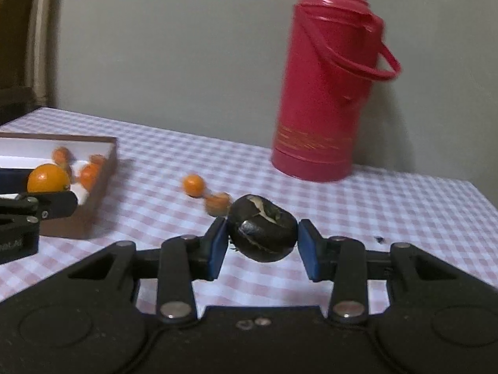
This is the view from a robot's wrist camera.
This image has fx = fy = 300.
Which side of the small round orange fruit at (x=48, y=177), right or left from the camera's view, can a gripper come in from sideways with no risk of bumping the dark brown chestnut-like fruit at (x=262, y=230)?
Left.
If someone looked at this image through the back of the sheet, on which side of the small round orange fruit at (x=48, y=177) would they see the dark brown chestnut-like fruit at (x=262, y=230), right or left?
Left.
